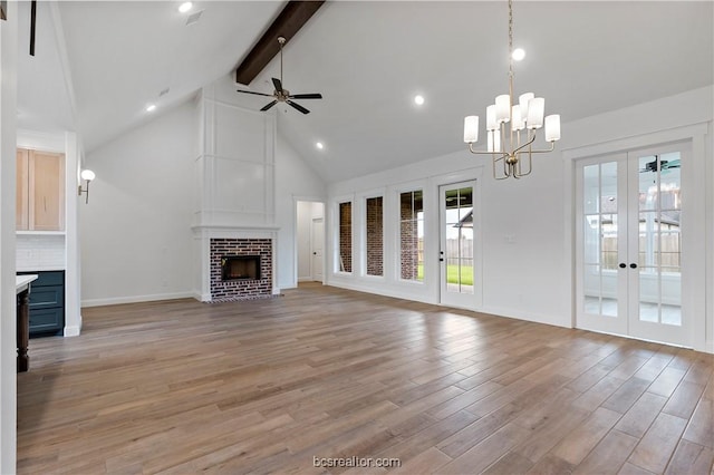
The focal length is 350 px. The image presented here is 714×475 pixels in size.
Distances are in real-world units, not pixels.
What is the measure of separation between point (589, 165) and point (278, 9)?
483cm

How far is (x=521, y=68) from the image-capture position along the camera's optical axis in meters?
4.34

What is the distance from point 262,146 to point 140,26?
14.7 feet

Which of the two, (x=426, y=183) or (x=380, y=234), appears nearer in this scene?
(x=426, y=183)

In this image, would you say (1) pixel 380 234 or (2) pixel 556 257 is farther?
(1) pixel 380 234

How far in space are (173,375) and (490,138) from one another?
3.70 meters

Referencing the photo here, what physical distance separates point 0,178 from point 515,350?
4.23 m

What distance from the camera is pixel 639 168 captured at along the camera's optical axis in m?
4.29

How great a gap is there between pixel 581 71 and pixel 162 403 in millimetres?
5439

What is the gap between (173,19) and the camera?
3.50 meters

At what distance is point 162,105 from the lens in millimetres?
6305

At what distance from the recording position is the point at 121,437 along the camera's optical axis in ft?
7.16

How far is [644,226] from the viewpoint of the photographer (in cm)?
426

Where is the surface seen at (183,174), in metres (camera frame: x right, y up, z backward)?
(-3.73, 1.36, -7.48)

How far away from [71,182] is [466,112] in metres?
5.53

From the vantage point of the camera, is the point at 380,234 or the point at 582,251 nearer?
the point at 582,251

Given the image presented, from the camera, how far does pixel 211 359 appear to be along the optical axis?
357 cm

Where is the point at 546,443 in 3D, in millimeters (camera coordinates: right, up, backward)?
(1145, -1246, -2105)

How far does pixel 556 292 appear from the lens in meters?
4.93

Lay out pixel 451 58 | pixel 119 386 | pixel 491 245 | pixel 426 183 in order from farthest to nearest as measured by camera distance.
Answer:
pixel 426 183 → pixel 491 245 → pixel 451 58 → pixel 119 386

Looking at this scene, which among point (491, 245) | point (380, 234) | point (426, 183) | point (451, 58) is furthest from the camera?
point (380, 234)

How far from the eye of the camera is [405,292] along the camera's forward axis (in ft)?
23.9

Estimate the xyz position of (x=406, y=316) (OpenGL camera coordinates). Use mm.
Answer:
(798, -1264, -5590)
